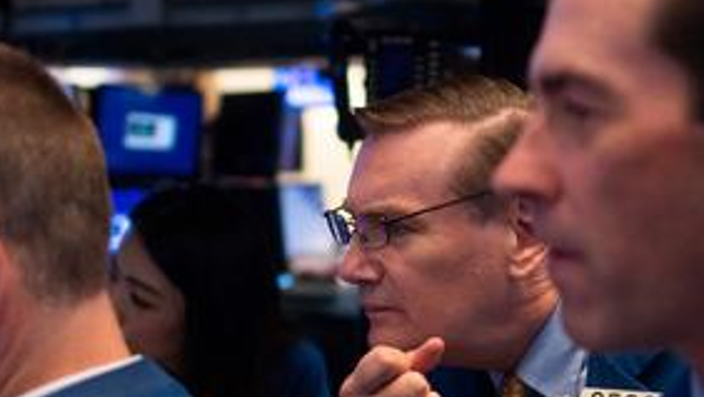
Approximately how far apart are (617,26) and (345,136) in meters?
2.03

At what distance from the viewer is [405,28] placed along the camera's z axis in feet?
10.2

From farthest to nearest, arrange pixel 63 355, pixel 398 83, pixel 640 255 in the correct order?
pixel 398 83 → pixel 63 355 → pixel 640 255

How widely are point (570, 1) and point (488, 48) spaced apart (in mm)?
1863

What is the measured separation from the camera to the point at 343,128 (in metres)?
2.96

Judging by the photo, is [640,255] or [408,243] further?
[408,243]

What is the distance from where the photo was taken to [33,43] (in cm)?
966

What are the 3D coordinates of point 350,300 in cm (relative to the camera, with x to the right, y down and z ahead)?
(-1, 49, 645)

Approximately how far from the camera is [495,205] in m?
2.12

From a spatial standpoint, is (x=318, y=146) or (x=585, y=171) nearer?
(x=585, y=171)

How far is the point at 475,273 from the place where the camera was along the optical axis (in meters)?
2.06

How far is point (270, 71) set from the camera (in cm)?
1305

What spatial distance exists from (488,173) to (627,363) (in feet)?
1.38

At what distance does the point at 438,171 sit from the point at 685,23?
4.01 feet

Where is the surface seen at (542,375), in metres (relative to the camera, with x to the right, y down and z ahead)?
(0.28, 0.26, 1.98)

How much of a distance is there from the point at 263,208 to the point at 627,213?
5.70 m

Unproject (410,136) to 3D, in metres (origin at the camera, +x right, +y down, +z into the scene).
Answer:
(0.09, -0.10, 2.17)

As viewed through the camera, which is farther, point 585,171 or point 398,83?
point 398,83

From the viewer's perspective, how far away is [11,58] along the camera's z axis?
132 cm

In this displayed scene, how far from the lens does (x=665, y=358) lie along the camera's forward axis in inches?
73.4

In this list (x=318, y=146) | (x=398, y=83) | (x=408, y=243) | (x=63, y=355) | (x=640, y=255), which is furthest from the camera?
(x=318, y=146)

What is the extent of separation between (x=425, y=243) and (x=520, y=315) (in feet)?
0.63

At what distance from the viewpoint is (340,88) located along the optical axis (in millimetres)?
2981
